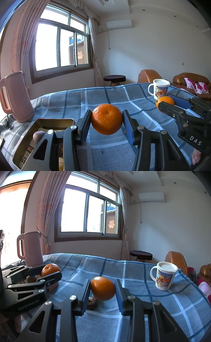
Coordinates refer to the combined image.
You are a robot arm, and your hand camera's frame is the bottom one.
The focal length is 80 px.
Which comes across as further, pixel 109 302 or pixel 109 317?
pixel 109 302

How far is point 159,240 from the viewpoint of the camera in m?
1.96

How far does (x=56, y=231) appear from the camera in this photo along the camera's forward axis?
1.07m

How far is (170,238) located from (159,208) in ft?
2.98

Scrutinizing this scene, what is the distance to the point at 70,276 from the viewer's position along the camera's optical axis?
1.111 feet

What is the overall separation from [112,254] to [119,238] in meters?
0.51

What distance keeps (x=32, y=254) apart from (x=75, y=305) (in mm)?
512

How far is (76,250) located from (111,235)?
109.3 cm

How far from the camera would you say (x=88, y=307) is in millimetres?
183

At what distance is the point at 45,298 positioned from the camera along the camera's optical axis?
0.255 ft

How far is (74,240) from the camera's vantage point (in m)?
1.35

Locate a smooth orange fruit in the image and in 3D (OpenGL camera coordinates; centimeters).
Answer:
[102, 288], at (-0.3, -4.1, -10.1)

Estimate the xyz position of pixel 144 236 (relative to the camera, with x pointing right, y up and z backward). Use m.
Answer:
(1.149, 0.590, -2.268)

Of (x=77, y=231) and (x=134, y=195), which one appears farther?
(x=134, y=195)

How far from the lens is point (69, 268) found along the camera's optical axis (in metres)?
0.40

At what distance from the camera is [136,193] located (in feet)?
6.71

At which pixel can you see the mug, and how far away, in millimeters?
(164, 277), 249 millimeters

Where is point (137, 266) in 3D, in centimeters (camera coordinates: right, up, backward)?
(15.8, -4.8, -38.8)

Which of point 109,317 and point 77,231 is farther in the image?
point 77,231
